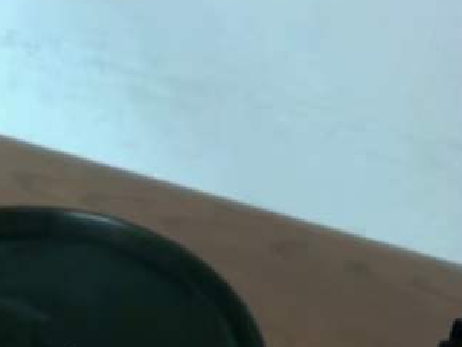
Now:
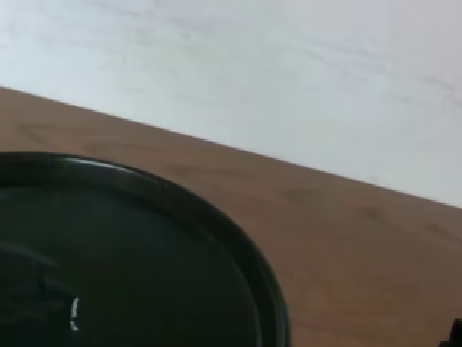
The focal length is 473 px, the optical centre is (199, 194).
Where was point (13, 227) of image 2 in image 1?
[11, 281]
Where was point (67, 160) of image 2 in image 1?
[64, 213]
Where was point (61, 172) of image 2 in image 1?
[58, 225]
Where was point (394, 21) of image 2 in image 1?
[375, 84]
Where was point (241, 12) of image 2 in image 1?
[232, 73]
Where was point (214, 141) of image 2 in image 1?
[206, 192]
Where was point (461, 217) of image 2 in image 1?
[443, 268]
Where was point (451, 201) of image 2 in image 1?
[433, 252]
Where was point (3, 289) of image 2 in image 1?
[0, 346]
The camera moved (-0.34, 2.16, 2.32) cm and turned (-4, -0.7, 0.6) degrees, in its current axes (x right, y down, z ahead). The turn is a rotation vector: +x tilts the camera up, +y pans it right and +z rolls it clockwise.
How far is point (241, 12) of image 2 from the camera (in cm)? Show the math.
Same point in image 1: (232, 73)
Lens distortion: small
Corrected for the turn = (232, 73) rotated by (4, 0.7, -0.6) degrees = (237, 37)
Shift in y = 37 − 12 = 25 px
Pixels from centre = 37 − 194 = -157 px
Depth = (focal length × move down − pixels from centre × move ahead) ÷ shift = (473 × 2.16 − (-157) × 2.32) ÷ 25 = (1021.68 − (-364.24)) ÷ 25 = 1385.92 ÷ 25 = 55.4 cm
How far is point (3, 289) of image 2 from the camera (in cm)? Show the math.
Same point in image 1: (0, 346)
Lens distortion: small
Corrected for the turn = (0, 346) rotated by (4, 0.7, -0.6) degrees = (12, 312)
Shift in y = 312 − 289 = 23 px
Pixels from centre = 312 − 194 = 118 px
Depth = (focal length × move down − pixels from centre × move ahead) ÷ shift = (473 × 2.16 − 118 × 2.32) ÷ 23 = (1021.68 − 273.76) ÷ 23 = 747.92 ÷ 23 = 32.5 cm
